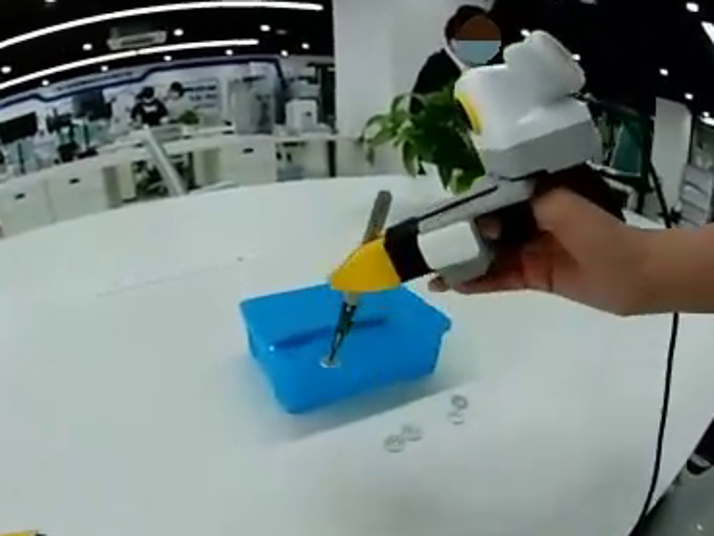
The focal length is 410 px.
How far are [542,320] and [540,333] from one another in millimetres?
38

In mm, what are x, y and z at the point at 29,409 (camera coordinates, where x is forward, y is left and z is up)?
(280, 308, -125)

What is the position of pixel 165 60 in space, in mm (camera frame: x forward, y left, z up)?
(4635, 2381, 2948)

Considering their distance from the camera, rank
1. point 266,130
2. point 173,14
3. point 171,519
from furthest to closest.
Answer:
1. point 173,14
2. point 266,130
3. point 171,519

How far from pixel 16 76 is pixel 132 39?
1.927 meters

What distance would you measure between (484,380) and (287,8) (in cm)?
563.4

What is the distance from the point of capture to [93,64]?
4.340m

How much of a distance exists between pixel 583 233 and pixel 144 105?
5.551 m

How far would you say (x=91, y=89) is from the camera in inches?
172.80

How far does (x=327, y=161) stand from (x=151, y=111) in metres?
2.497

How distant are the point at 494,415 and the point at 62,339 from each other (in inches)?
19.03

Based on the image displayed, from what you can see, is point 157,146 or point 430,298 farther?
point 157,146

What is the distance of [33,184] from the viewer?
6.380 ft

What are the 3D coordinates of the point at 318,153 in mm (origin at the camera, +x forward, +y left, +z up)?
(4171, 365, 1200)

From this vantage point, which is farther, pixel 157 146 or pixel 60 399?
pixel 157 146

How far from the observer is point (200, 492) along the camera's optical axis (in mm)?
235

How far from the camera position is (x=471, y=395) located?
0.354 metres

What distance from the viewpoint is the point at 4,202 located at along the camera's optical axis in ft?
6.111

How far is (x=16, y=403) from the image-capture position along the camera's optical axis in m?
0.285

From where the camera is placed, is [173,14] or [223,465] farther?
[173,14]

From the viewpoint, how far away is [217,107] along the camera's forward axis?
5.018 meters

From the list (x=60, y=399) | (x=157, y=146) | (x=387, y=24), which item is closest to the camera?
(x=60, y=399)

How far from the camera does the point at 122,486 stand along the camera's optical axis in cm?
22.7
